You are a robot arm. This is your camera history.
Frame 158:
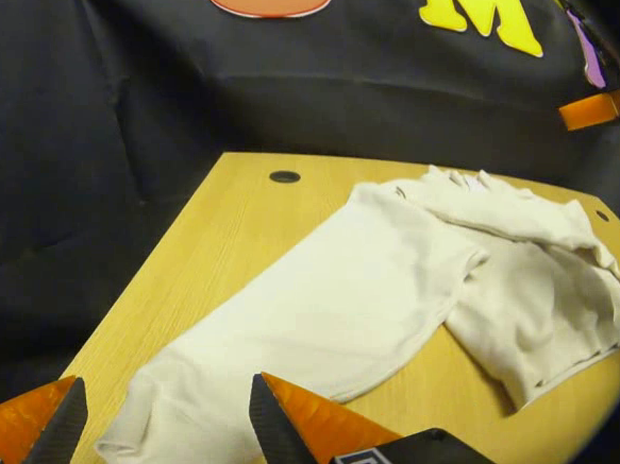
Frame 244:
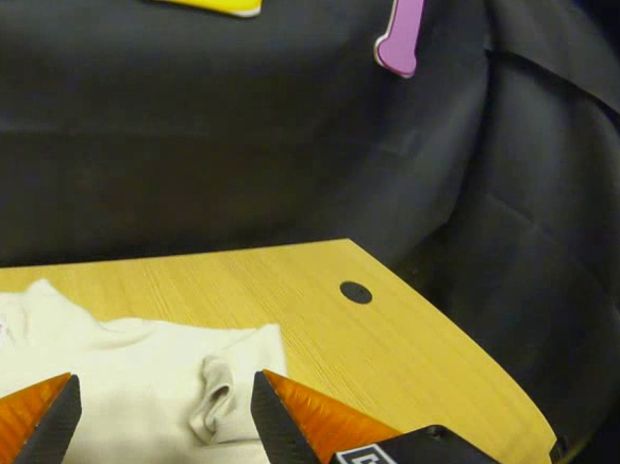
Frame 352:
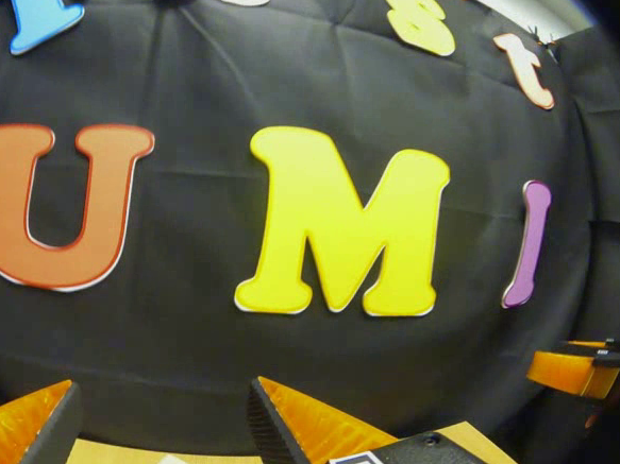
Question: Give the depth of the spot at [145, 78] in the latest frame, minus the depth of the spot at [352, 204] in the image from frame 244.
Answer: -0.190 m

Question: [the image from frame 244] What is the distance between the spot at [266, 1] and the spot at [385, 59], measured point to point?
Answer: 0.222 m

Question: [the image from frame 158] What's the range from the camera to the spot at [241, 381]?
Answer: 0.216 m

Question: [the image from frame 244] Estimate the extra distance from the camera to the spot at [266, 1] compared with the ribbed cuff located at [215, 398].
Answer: 0.094 m

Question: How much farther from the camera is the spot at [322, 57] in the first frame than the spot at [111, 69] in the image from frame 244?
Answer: 0.330 m

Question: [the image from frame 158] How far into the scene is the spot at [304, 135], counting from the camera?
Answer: 0.669 m

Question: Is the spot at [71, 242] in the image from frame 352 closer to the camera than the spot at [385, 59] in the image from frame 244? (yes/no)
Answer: yes

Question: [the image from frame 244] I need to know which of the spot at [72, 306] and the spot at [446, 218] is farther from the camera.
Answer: the spot at [446, 218]

